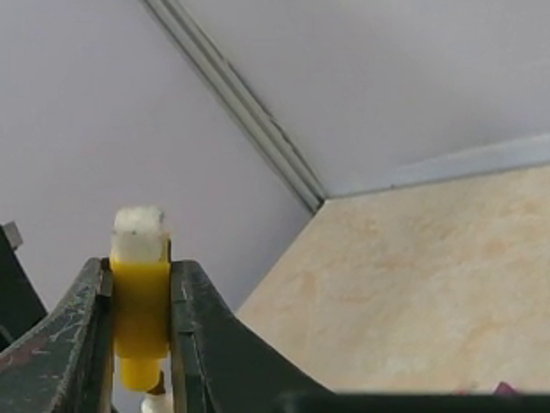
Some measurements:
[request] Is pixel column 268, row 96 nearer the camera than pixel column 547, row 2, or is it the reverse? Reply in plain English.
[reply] In this photo, of pixel column 268, row 96 and pixel column 547, row 2, the one closer to the camera is pixel column 547, row 2.
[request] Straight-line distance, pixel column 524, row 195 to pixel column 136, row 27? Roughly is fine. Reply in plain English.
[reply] The estimated distance from pixel column 136, row 27 to pixel column 524, row 195 is 526 millimetres.
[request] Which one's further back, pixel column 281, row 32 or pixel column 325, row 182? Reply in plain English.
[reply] In terms of distance to the camera, between pixel column 281, row 32 and pixel column 325, row 182 the larger belongs to pixel column 325, row 182.
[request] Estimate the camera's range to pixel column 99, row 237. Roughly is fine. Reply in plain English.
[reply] From the viewpoint of this photo, pixel column 99, row 237 is 856 millimetres away.
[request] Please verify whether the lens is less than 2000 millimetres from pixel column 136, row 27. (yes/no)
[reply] yes
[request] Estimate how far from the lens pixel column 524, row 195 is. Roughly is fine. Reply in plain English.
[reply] Seen from the camera, pixel column 524, row 195 lies at a depth of 705 millimetres.
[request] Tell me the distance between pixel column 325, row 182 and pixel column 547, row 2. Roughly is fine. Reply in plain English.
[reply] Pixel column 547, row 2 lies at a distance from pixel column 325, row 182 of about 443 millimetres.
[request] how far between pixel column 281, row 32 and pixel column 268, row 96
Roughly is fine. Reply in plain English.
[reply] Measured in 3D, the distance from pixel column 281, row 32 to pixel column 268, row 96 is 121 millimetres.
